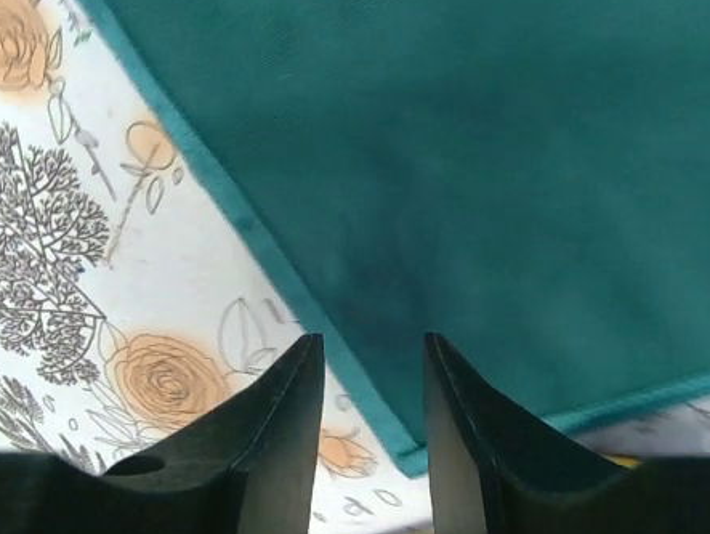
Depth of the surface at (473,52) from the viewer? ~126 millimeters
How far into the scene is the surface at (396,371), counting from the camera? ~171 millimeters
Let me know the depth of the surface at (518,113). ~130 millimeters
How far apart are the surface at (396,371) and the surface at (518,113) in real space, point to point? ~76 millimeters
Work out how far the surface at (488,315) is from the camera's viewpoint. ~155 millimeters
